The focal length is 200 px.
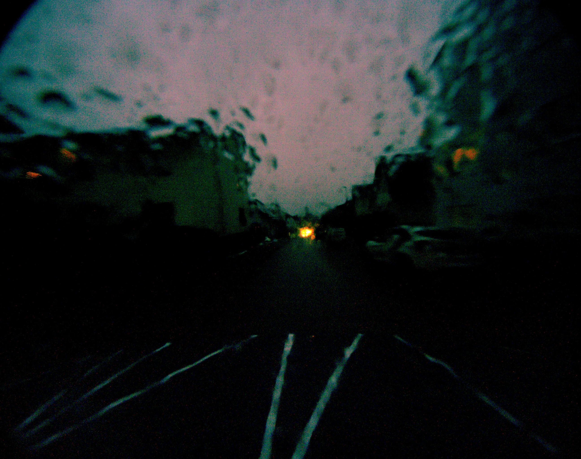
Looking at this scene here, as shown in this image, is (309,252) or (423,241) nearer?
(423,241)

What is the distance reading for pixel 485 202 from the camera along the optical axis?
25.1 ft

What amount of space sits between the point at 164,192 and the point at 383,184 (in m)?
18.6

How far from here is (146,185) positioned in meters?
10.6

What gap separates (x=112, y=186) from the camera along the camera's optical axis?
10759 millimetres

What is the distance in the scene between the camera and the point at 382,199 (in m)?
20.5

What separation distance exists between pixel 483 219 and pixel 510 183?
5.03 ft

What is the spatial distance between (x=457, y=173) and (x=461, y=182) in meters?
0.64

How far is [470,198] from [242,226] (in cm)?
1507

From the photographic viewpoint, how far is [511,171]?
22.0ft

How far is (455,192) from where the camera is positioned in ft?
29.7

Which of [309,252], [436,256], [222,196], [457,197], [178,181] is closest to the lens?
[436,256]

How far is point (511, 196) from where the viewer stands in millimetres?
6732

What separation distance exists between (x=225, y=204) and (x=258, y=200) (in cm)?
3813

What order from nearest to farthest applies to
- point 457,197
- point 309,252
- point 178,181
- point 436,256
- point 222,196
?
point 436,256 → point 457,197 → point 178,181 → point 222,196 → point 309,252

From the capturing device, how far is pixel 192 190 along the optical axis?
10425 millimetres

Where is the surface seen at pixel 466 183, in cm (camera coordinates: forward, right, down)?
(849, 727, -199)

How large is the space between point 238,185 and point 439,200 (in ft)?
47.5

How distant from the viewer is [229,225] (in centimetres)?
1509

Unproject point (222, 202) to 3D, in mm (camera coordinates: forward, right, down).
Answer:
(13816, -4697, -1948)

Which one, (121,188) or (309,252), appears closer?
(121,188)

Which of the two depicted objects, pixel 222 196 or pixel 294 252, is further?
pixel 294 252

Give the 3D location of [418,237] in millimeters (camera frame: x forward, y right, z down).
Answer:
(5662, 3530, 163)
